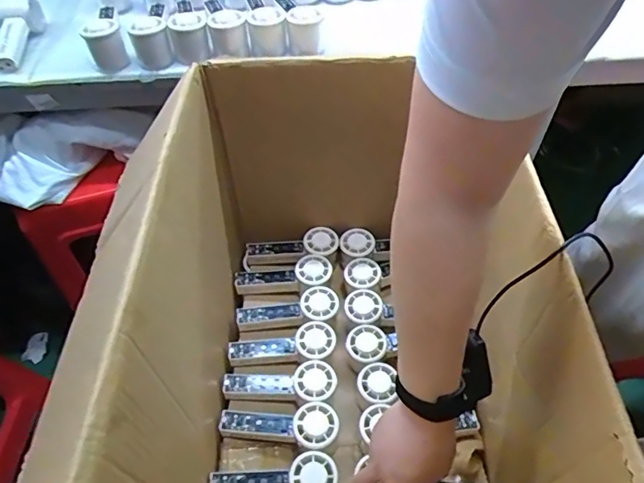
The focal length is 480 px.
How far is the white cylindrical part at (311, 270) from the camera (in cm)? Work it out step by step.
Opposite edges: (294, 270), (332, 270)
True size ~ 6.0 cm
Size in the image = 332 - 294 = 38 px
Distance = focal length * true size / size in the image = 480 * 6.0 / 38 = 75.8 cm
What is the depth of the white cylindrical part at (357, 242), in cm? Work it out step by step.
Opposite edges: (339, 242), (375, 242)
True size ~ 6.1 cm
Size in the image = 375 - 339 = 36 px
Distance = focal length * true size / size in the image = 480 * 6.1 / 36 = 81.3 cm
